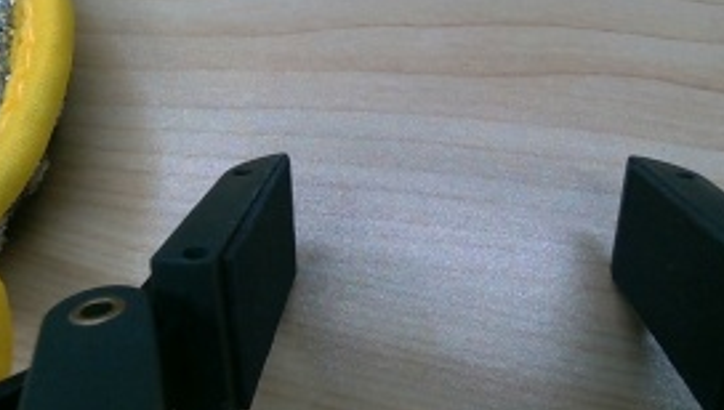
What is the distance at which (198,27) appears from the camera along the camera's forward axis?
0.138 m

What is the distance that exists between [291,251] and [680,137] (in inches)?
3.27

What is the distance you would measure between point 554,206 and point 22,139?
3.74 inches

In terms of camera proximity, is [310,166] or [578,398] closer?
[578,398]

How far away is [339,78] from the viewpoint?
12.9 centimetres

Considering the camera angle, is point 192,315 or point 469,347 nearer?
point 192,315

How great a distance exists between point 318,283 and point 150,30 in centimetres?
7.5

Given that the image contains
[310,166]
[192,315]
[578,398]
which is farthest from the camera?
[310,166]

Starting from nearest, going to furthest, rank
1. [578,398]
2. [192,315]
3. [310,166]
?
1. [192,315]
2. [578,398]
3. [310,166]

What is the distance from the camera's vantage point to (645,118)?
11.9 centimetres

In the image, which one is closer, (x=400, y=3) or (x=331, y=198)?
(x=331, y=198)

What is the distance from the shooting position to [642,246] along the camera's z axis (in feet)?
0.271

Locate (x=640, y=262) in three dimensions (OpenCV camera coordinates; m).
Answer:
(0.041, 0.009, 0.083)

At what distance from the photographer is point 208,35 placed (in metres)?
0.137

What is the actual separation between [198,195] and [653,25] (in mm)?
110

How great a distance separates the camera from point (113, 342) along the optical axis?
6.0 centimetres

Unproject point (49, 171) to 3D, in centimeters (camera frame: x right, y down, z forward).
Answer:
(-6.4, -0.7, 12.4)

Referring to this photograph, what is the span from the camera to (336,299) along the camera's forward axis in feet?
0.353

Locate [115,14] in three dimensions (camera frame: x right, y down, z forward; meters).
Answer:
(-0.059, -0.046, 0.142)

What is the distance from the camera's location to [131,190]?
0.394 ft

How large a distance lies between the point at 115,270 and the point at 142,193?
16 mm

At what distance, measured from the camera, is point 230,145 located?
4.85 inches

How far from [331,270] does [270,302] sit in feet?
0.094
